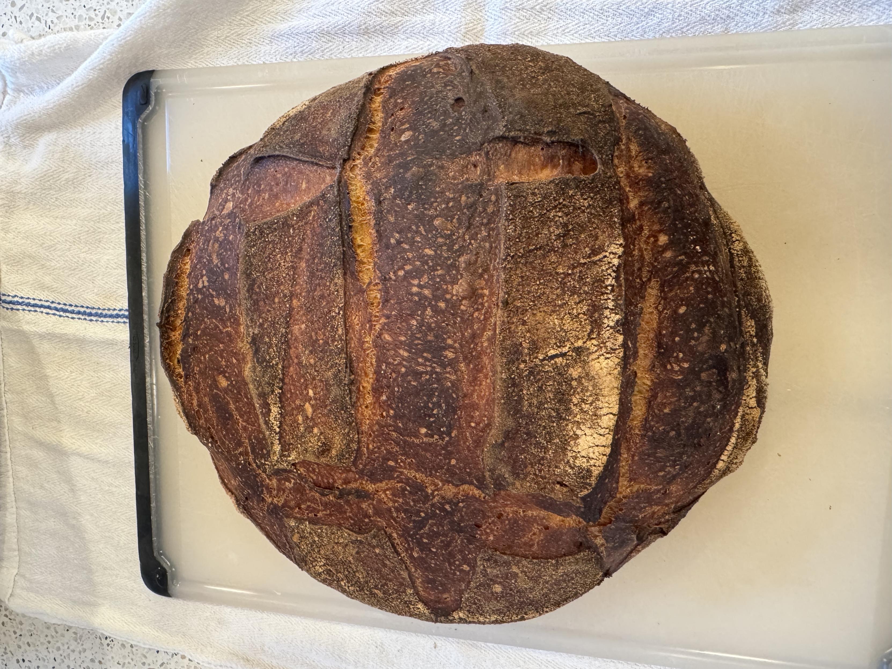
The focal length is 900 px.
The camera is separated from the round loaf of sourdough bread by 32 cm.
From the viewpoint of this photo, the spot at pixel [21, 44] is 52 cm away.
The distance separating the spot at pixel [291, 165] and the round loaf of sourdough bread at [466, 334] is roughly 10 cm.
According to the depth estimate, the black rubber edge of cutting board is 53 cm from the camera.
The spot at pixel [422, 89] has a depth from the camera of 34 cm.
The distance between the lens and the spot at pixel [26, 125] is 54 cm.
